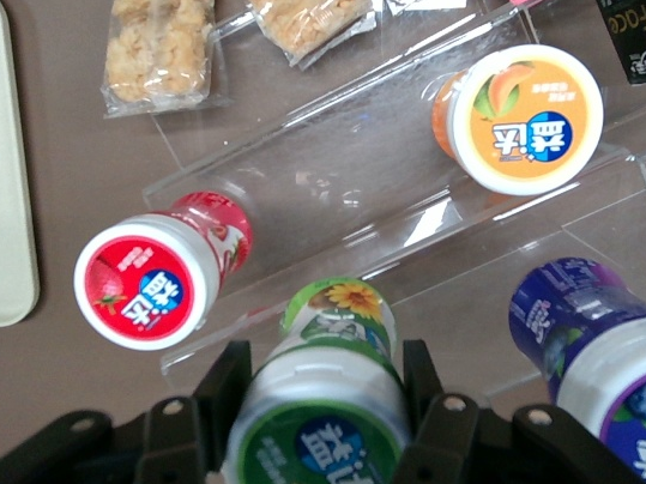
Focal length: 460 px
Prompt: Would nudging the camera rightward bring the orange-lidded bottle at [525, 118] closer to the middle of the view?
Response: yes

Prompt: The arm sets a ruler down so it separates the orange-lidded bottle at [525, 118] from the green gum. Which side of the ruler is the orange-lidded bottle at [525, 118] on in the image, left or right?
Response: right

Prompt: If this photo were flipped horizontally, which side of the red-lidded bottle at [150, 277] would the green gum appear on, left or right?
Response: left

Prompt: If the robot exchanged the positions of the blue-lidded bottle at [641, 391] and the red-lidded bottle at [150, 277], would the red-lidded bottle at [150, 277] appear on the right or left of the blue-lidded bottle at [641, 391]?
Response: right

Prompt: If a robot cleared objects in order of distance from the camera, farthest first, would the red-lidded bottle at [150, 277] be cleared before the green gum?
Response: yes

